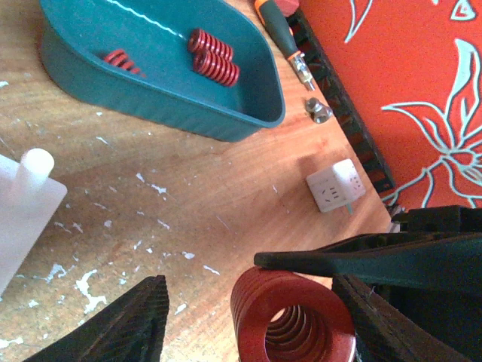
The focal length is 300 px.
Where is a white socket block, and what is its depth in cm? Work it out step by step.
Pixel: (335, 186)
Edge pixels: (313, 197), (358, 175)
Size in pixels = sqrt((358 - 313)**2 + (197 - 175)**2) = 50 px
Real size ~ 7.2 cm
Distance from the camera = focal length * real size / size in pixels = 300 * 7.2 / 50 = 43.2 cm
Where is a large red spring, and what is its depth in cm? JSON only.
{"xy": [293, 323], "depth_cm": 9.1}
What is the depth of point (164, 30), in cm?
34.6
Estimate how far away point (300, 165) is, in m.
0.446
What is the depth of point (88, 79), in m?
0.217
